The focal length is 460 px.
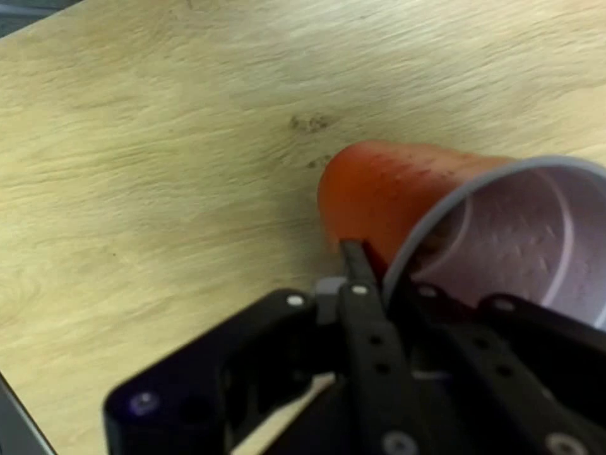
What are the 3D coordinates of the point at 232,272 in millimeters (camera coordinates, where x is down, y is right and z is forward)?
(35, -55, 355)

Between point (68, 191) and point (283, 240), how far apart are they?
0.17 m

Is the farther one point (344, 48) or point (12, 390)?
point (12, 390)

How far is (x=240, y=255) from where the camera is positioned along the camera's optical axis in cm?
34.8

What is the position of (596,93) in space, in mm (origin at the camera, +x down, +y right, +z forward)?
(-81, 177, 294)

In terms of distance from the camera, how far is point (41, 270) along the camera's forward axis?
364 millimetres

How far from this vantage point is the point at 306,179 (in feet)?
1.06

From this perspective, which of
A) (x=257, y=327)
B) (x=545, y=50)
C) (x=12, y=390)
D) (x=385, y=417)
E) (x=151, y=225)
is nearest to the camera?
(x=385, y=417)

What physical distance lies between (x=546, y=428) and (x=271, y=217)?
271mm

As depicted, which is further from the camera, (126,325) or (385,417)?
(126,325)

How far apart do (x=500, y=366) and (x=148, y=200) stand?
0.959 ft

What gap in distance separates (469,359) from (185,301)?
12.03 inches

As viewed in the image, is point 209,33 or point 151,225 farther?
point 151,225

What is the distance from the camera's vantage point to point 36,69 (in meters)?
0.30

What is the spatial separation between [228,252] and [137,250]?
0.235 feet

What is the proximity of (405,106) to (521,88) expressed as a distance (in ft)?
0.23

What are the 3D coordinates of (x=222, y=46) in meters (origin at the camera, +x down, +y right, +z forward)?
(-0.115, -0.051, 0.292)

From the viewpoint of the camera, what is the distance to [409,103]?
30.0 centimetres

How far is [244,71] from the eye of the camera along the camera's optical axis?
297mm

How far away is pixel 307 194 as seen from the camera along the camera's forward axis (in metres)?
0.33

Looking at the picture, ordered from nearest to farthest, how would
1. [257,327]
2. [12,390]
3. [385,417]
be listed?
1. [385,417]
2. [257,327]
3. [12,390]

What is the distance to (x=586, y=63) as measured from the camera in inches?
11.30

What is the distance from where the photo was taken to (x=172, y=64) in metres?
0.30
